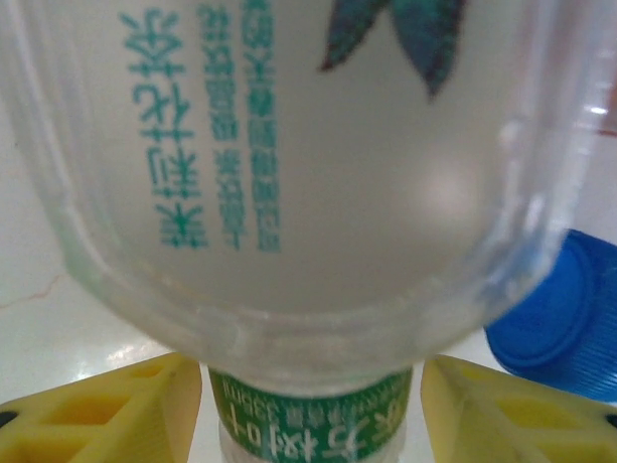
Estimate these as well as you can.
Pixel [174, 380] appears at a camera distance of 3 inches.
The camera depth at pixel [537, 370] is 3 inches.
Along the camera's viewing axis, pixel [597, 381] is 3 inches out.
Measured from the camera, pixel [347, 434] is 3 inches away.
Along the camera's viewing axis, pixel [605, 355] is 3 inches out.
Pixel [537, 370] lies at a distance from pixel [174, 380] of about 3 inches.
